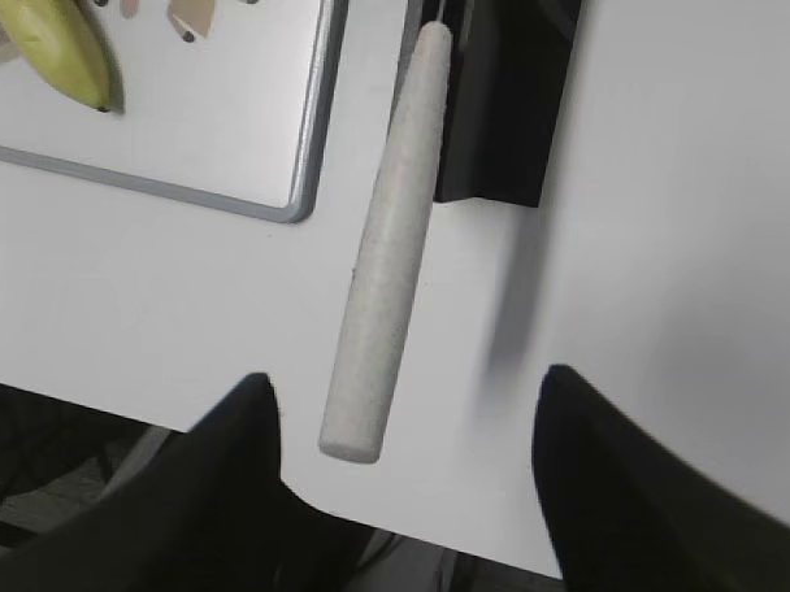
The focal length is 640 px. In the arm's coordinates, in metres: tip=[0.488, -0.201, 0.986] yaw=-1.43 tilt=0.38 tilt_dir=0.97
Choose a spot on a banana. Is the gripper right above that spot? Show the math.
Banana: pixel (50, 31)
Going straight down, the gripper lands at: (517, 270)
Offset right in the image: about -0.217 m
Offset up in the image: about 0.113 m
Image right, in the arm's axes = (cos(yaw), sin(yaw)) = (cos(-1.43), sin(-1.43)) = (0.140, -0.990)
Image up, in the arm's axes = (-sin(yaw), cos(yaw)) = (0.990, 0.140)
Move = offset right * image right + offset up * image up = -0.217 * (0.140, -0.990) + 0.113 * (0.990, 0.140) = (0.081, 0.231) m
Target = tip + move = (0.488, -0.201) + (0.081, 0.231) = (0.569, 0.030) m
Length of the move = sqrt(0.081^2 + 0.231^2) = 0.245 m
Lined up (within 0.02 m)? 0.245 >= 0.02, so no
